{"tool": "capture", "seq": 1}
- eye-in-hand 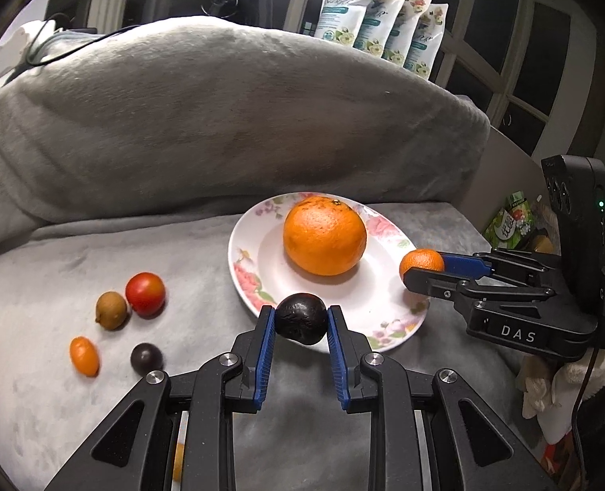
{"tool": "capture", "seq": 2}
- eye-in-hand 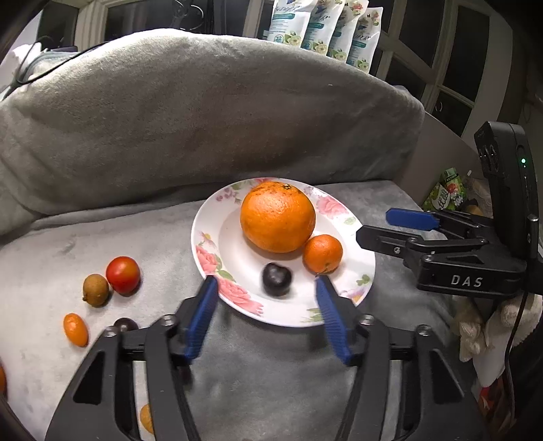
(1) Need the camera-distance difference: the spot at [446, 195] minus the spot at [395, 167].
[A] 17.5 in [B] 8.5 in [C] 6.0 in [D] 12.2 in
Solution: C
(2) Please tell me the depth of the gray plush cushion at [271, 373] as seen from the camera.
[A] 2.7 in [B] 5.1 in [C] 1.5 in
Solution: B
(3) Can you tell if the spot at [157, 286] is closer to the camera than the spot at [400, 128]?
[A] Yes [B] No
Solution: A
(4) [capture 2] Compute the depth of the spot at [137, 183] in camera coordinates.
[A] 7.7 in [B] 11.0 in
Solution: A
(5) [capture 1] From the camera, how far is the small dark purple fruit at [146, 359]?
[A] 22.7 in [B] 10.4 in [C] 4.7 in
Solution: C
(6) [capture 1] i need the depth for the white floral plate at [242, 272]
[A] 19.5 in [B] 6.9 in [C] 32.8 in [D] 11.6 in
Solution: B
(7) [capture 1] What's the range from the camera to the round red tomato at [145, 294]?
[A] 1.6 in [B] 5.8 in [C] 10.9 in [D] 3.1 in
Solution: B
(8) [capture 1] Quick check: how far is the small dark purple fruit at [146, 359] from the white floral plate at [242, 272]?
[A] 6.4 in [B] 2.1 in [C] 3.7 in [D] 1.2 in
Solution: C
